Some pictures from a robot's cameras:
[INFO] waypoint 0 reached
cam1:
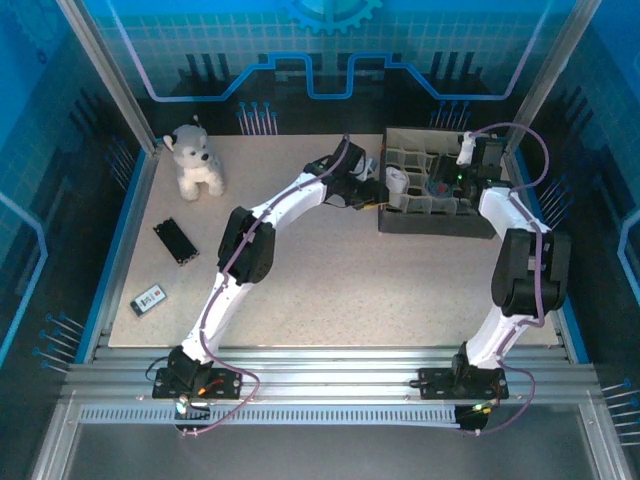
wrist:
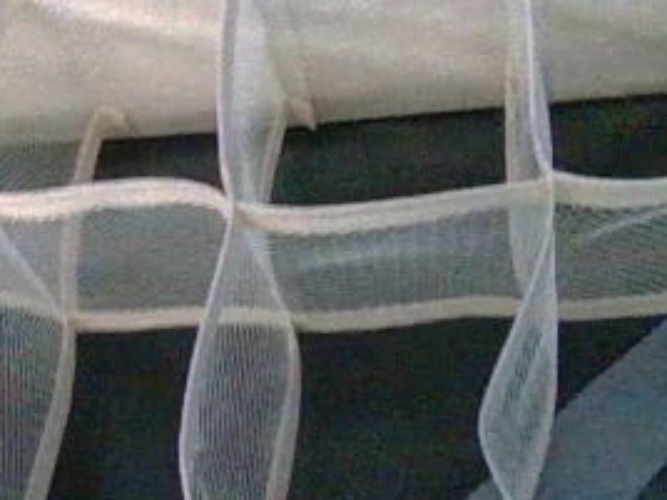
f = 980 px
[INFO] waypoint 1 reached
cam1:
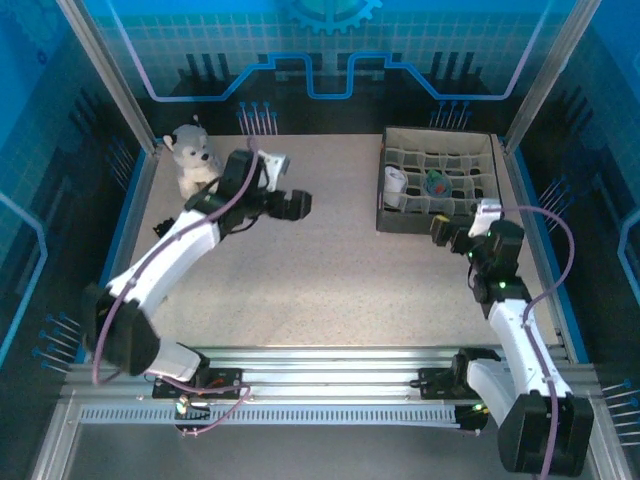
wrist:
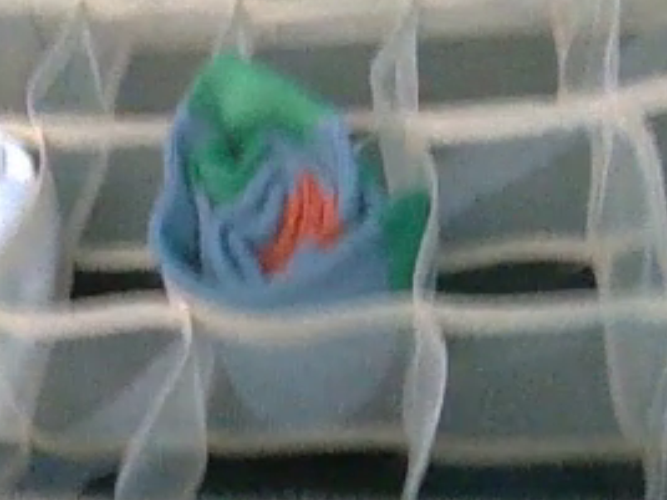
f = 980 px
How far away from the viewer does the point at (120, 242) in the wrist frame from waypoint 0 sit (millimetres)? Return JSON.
{"estimate_mm": 229}
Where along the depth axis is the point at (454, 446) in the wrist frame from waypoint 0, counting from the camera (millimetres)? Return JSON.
{"estimate_mm": 239}
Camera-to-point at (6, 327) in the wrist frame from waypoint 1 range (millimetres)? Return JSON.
{"estimate_mm": 266}
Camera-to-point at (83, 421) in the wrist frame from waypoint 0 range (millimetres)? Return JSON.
{"estimate_mm": 258}
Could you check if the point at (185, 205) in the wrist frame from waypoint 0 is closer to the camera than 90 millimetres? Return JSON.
{"estimate": false}
